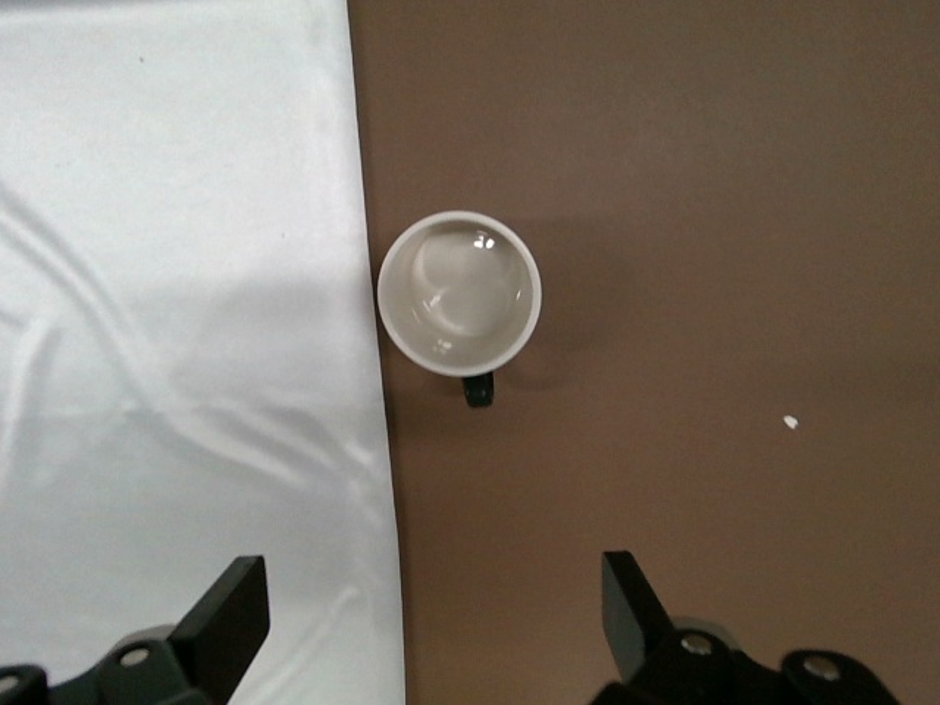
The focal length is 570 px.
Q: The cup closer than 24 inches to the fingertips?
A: yes
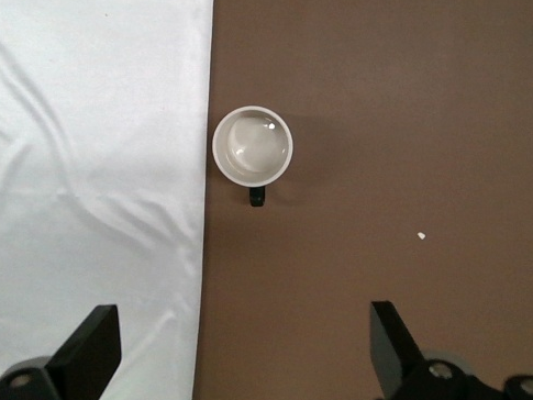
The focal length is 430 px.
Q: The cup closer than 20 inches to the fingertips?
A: yes
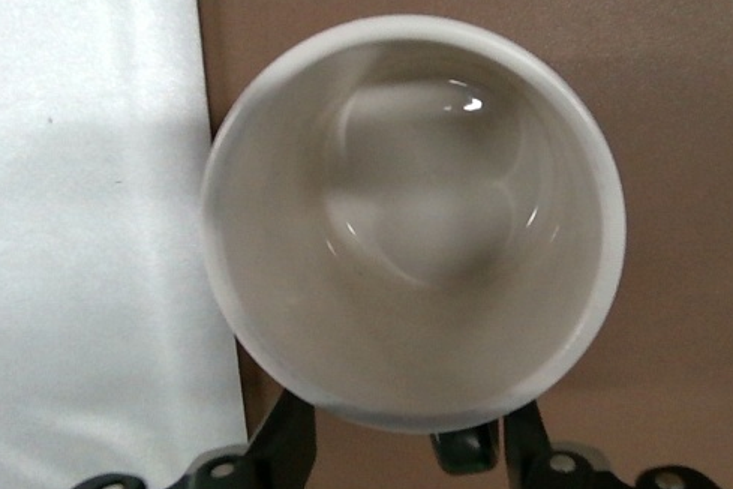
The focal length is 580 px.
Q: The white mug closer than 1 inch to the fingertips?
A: no
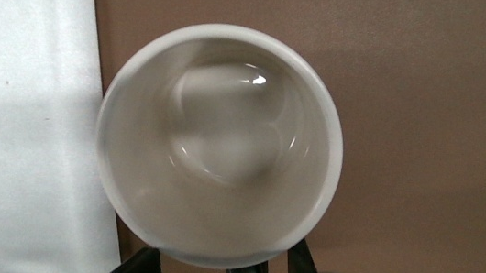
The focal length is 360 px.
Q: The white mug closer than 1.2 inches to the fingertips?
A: no
